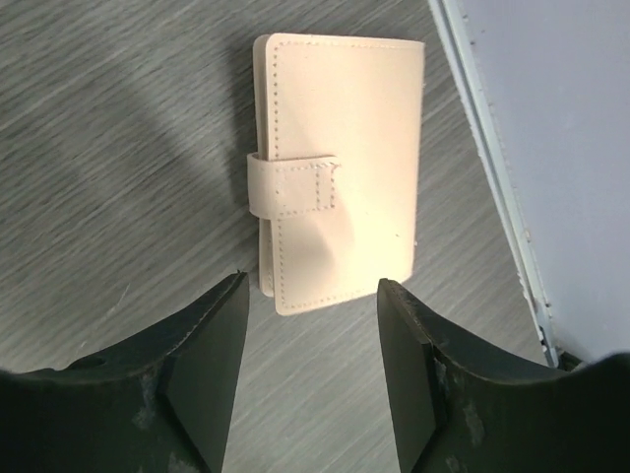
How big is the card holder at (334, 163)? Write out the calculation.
Actual size ≈ 10.7 cm
Opposite edges: (324, 307), (339, 36)
Size in pixels = √((339 - 324)² + (307 - 36)²) = 271 px
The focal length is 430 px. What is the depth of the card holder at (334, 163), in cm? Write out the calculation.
Depth = focal length · actual size / size in pixels = 430 · 10.7 / 271 = 17.0 cm
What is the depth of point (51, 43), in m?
0.136
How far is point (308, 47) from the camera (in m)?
0.151
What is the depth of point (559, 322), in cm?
34.3
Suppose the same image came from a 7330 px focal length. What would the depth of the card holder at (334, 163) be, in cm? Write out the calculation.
Depth = focal length · actual size / size in pixels = 7330 · 10.7 / 271 = 289.4 cm
